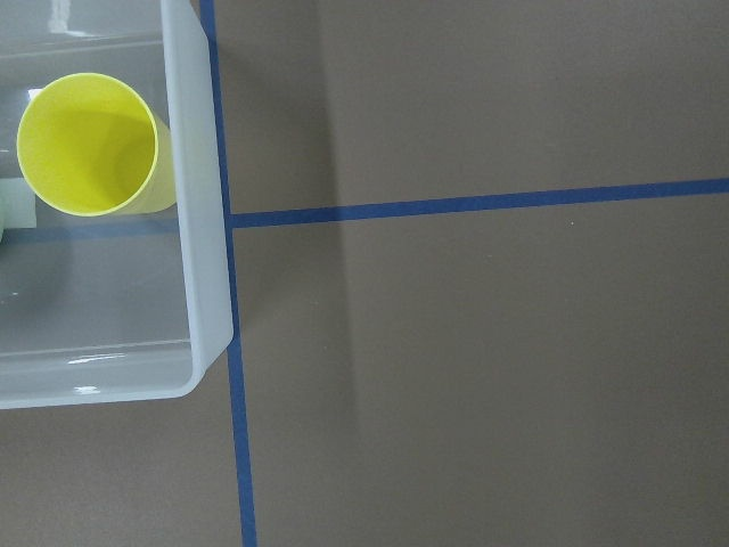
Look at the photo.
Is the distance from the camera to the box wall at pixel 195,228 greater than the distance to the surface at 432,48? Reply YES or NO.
NO

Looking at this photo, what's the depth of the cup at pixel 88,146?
33.5 cm, roughly.

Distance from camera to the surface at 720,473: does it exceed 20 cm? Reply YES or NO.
YES

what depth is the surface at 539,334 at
Estimated at 36.8 cm.

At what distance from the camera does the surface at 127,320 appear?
Around 36.7 cm.

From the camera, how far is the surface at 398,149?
I'd say 36.6 cm.

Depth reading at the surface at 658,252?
Its depth is about 36.7 cm.

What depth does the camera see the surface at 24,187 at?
36.6 cm from the camera.

